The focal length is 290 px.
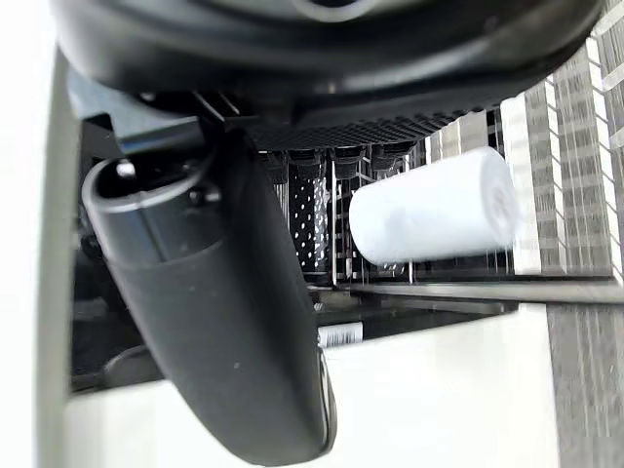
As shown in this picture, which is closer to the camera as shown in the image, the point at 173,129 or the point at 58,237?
the point at 173,129

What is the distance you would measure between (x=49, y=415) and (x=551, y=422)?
763mm

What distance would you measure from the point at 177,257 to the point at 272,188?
0.102ft

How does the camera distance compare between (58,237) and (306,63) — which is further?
(58,237)

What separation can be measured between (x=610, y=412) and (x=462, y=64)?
758mm

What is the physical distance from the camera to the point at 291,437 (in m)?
0.080

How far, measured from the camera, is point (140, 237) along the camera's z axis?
0.046m

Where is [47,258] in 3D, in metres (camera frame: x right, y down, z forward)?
(-0.124, 0.010, 0.135)

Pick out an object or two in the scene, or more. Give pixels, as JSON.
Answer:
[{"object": "cup", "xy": [433, 215]}]

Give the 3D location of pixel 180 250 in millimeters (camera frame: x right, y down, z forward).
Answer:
(-22, 2, 48)

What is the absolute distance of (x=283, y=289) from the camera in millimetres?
66

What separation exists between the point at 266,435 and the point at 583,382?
2.394 ft

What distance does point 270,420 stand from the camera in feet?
0.241

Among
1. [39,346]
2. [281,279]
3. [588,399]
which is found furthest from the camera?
[588,399]

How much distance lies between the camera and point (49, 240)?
0.439 ft

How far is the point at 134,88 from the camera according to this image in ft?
0.155

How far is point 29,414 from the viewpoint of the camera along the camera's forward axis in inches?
4.99

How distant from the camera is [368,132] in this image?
74 millimetres
